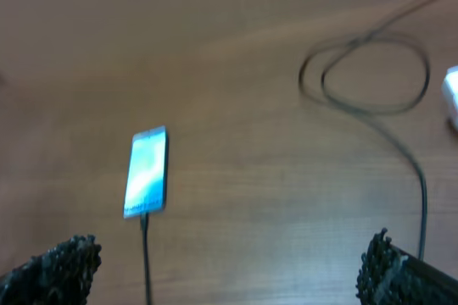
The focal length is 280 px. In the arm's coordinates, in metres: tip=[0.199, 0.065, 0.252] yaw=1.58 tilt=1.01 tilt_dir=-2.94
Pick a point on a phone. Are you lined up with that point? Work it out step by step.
Phone: at (146, 183)
Where the gripper would land if lowered vertically: (300, 299)
Error right in the image ~ -0.238 m
Error up in the image ~ 0.178 m
Image right, in the arm's axes = (cos(yaw), sin(yaw)) = (cos(1.58), sin(1.58)) = (-0.009, 1.000)
Image up, in the arm's axes = (-sin(yaw), cos(yaw)) = (-1.000, -0.009)
Move = error right * image right + error up * image up = -0.238 * (-0.009, 1.000) + 0.178 * (-1.000, -0.009) = (-0.176, -0.240) m
Goal = tip + move = (0.199, 0.065) + (-0.176, -0.240) = (0.023, -0.175) m
Length of the move = sqrt((-0.176)**2 + (-0.240)**2) = 0.298 m
Lined up (within 0.02 m)? 0.298 >= 0.02, so no
